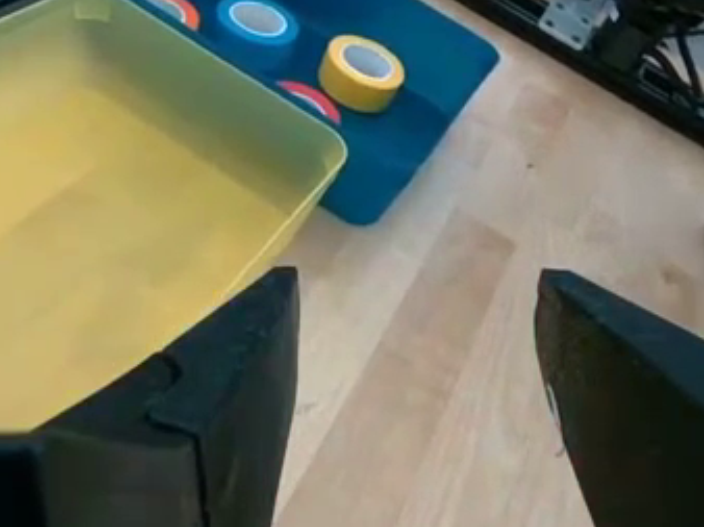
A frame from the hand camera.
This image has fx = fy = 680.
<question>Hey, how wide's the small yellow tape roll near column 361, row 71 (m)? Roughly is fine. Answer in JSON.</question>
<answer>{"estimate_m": 0.06}</answer>
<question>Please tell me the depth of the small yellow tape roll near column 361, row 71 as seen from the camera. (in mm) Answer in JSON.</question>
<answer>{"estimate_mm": 495}</answer>
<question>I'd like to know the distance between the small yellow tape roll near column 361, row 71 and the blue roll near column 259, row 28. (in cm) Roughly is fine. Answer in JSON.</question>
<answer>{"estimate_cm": 8}</answer>
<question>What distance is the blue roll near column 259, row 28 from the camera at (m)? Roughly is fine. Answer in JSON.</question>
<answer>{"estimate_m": 0.49}</answer>
